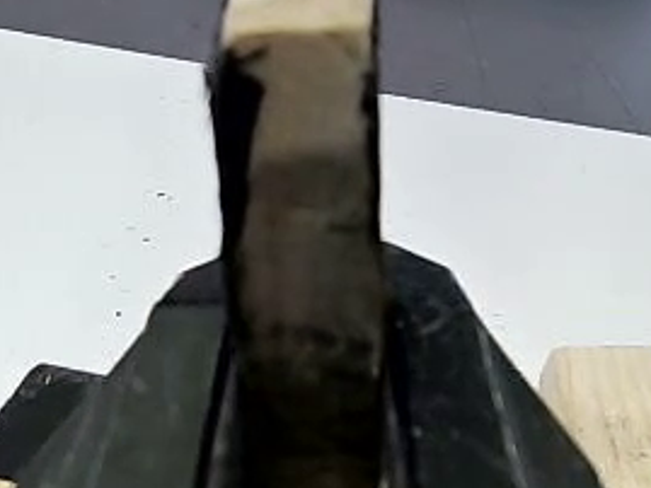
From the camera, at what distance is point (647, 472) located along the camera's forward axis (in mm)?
151

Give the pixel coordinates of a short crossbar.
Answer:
[298,97]

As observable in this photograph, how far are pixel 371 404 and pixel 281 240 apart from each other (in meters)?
0.018

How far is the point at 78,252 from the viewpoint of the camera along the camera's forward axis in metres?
0.222

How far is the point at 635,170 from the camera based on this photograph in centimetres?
30.4

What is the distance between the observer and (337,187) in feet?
0.193

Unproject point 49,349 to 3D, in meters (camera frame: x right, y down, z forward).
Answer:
(-0.071, 0.027, 0.192)

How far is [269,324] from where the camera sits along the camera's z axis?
2.46 inches

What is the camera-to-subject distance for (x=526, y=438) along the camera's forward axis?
60 millimetres

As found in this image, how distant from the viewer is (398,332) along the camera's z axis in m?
0.069

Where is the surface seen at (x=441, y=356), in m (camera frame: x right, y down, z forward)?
(0.011, 0.010, 0.066)

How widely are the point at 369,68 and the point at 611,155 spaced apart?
0.282 m

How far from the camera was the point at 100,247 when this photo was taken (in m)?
0.225
